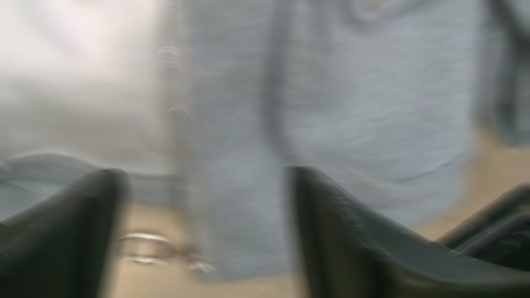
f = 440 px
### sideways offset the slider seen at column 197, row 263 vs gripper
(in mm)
11 millimetres left

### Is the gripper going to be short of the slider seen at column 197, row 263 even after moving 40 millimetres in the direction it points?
no

